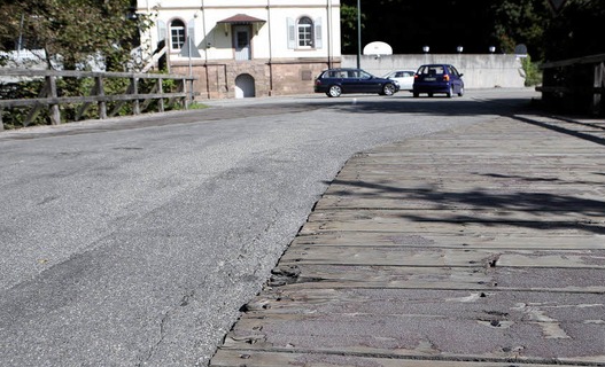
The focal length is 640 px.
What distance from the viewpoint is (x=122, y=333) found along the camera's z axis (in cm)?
260

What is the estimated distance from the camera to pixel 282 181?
19.0ft

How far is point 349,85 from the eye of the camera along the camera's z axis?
34.0m

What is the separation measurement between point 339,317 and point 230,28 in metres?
40.6

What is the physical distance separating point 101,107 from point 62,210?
1081 centimetres

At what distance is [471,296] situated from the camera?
9.26ft

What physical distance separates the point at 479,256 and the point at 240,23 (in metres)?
39.3

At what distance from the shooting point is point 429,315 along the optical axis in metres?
2.63

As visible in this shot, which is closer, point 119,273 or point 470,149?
point 119,273

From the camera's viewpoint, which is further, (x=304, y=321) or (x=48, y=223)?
(x=48, y=223)

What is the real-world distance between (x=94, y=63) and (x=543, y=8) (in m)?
36.9

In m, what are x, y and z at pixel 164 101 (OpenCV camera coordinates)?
(-4.29, -2.56, 20.16)

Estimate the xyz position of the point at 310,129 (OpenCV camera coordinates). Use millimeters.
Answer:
(141, -947, 11142)

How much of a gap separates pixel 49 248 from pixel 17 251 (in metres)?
0.17

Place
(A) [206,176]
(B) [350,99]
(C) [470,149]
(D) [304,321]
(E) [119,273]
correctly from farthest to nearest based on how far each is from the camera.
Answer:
(B) [350,99] → (C) [470,149] → (A) [206,176] → (E) [119,273] → (D) [304,321]

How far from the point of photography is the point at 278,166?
6.64 metres

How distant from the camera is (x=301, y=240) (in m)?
3.82

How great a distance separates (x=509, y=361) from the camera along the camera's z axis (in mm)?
2220

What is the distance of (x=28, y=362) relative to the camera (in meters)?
2.37

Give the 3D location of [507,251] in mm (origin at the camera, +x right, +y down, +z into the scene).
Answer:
(1109, 369, 3428)

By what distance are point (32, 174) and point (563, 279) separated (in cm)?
519

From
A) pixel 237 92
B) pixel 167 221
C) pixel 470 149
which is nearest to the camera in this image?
pixel 167 221

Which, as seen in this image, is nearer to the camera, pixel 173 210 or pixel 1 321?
pixel 1 321
